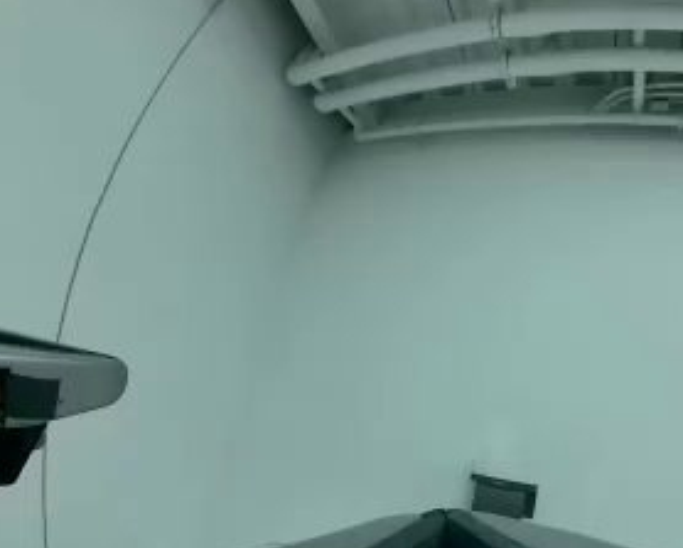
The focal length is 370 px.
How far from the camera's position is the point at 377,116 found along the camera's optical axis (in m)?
1.898

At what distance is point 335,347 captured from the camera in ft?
4.363

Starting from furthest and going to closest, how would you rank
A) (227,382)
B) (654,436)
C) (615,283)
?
(227,382), (615,283), (654,436)

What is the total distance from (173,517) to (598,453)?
54.94 inches

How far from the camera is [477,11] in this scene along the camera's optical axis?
1.384 meters

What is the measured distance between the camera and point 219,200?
1.432 m

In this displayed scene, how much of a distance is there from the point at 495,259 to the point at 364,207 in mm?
653

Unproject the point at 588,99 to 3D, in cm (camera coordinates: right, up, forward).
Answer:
(102.5, 82.7, 135.8)

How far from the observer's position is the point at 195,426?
128.3 centimetres

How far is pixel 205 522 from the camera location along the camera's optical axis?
4.067 feet

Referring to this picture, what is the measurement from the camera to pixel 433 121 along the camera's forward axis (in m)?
1.579

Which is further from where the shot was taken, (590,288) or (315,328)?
(315,328)

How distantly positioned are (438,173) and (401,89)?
0.375 meters

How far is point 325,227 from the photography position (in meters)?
1.694

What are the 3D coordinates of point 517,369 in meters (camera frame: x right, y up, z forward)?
(0.499, -0.272, 0.958)

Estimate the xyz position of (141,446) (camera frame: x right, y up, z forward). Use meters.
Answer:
(-0.674, -0.519, 1.120)

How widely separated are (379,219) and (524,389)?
0.911 meters

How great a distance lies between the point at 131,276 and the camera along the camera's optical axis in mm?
1159

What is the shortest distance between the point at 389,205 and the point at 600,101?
97.6cm

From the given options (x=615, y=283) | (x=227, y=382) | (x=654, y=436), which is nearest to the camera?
(x=654, y=436)

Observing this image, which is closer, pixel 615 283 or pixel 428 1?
pixel 615 283

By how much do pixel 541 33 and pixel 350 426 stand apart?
1.472 m
